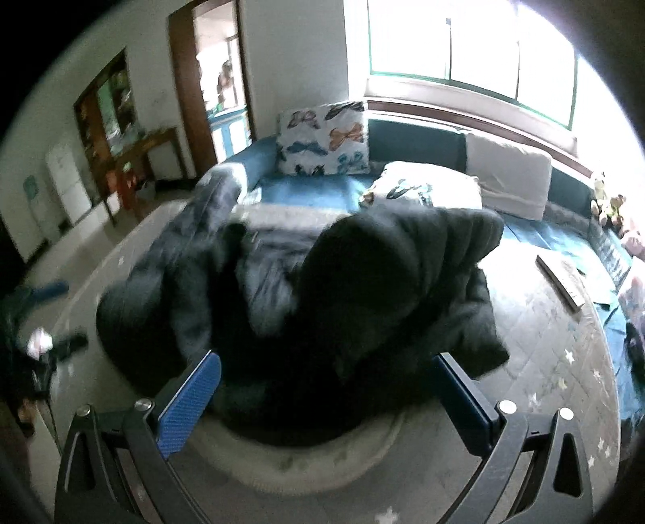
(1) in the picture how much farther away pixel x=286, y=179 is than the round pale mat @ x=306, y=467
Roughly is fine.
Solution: 1.2 m behind.
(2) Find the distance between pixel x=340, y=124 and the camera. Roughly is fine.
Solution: Its depth is about 1.3 m.
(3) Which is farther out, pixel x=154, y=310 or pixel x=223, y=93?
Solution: Pixel x=223, y=93, it's more distant.
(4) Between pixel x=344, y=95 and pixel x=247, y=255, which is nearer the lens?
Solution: Pixel x=247, y=255, by the look of it.
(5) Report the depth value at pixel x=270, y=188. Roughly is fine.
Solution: That's 1.3 m.
